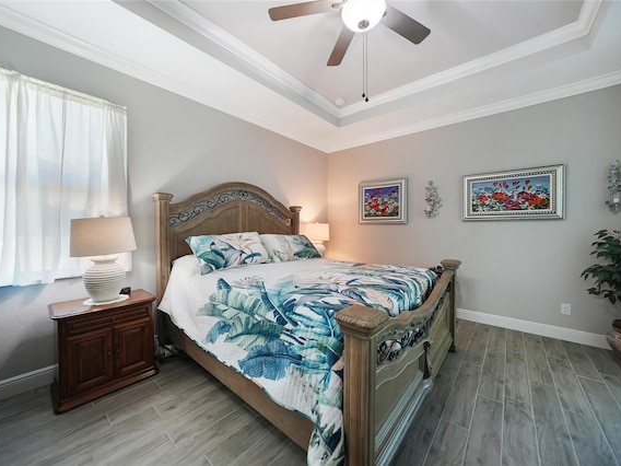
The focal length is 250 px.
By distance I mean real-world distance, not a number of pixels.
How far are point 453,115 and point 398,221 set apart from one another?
5.09 feet

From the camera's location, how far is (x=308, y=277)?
6.44ft

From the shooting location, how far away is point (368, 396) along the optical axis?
101cm

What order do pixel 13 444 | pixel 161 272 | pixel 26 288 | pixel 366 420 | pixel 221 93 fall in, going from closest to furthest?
pixel 366 420
pixel 13 444
pixel 26 288
pixel 161 272
pixel 221 93

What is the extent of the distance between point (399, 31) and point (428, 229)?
2504 mm

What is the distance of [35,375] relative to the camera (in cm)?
179

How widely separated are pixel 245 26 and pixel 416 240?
3.25m

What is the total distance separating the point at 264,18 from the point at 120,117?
1512 millimetres

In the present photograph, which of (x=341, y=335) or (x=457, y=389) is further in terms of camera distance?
(x=457, y=389)

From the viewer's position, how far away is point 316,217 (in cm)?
450

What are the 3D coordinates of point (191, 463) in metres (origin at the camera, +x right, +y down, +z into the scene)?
(-0.61, 1.18, 1.27)

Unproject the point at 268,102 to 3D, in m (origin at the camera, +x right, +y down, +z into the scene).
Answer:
(-0.52, -1.58, 3.03)

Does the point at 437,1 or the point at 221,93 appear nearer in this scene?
the point at 437,1

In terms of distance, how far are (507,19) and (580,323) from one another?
300 cm

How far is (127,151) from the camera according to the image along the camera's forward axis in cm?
226

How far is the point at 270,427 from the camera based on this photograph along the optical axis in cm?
153

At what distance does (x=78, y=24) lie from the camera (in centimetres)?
181

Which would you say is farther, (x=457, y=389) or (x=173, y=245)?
(x=173, y=245)

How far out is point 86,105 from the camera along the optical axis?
1.98 m

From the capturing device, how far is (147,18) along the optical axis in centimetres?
182

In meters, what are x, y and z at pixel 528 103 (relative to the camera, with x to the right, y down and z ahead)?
(2.46, -1.47, 2.96)

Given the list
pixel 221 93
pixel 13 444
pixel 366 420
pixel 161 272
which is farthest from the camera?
pixel 221 93

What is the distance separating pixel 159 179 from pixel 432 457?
2985 millimetres
